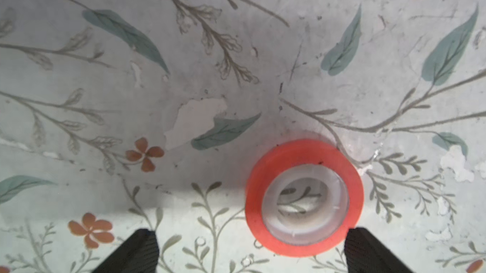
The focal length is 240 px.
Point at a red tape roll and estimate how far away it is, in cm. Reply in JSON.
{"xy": [306, 151], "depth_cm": 10.2}
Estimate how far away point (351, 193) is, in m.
0.111
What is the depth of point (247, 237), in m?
0.116
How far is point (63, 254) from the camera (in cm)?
11.4
